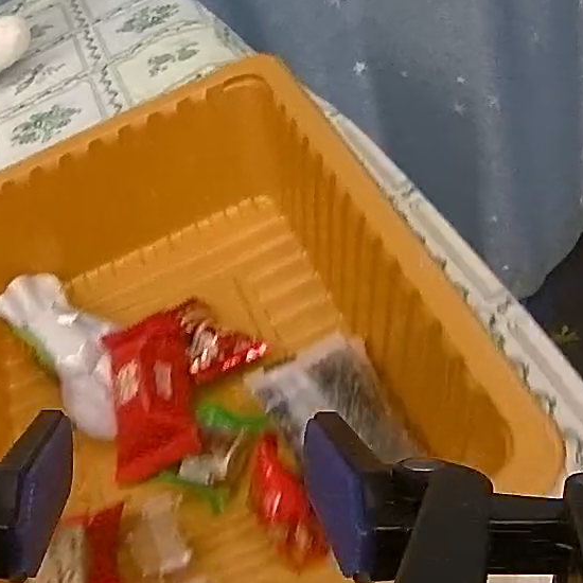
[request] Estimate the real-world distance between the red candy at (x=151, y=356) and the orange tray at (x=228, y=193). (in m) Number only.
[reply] 0.122
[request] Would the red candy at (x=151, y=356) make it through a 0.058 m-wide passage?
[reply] Yes
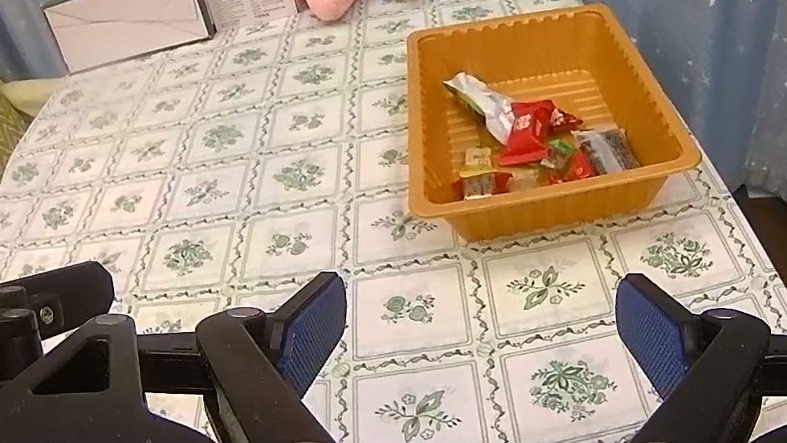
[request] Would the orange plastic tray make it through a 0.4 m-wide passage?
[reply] Yes
